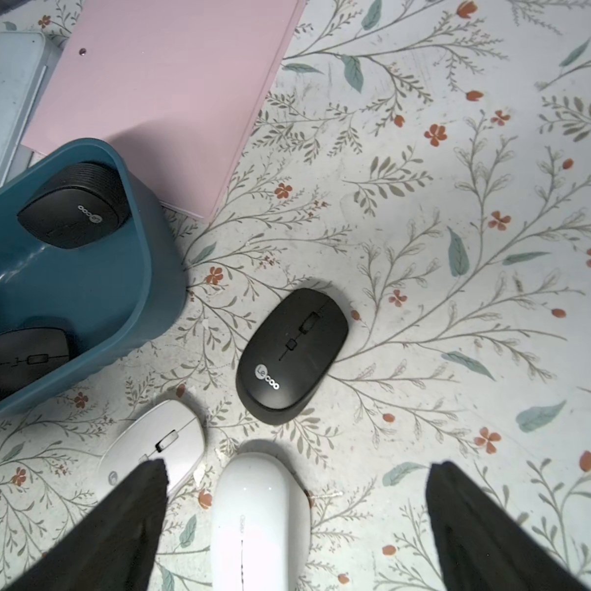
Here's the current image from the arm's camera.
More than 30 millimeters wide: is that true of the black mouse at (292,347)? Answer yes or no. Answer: yes
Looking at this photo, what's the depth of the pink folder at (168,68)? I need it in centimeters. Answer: ~33.0 centimeters
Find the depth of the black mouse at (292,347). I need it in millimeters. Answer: ~232 millimeters
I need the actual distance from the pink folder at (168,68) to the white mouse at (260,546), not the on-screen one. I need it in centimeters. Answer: ~39.1 centimeters
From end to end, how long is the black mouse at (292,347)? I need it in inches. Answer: ~3.8 inches
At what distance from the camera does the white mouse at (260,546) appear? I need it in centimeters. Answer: ~21.3 centimeters
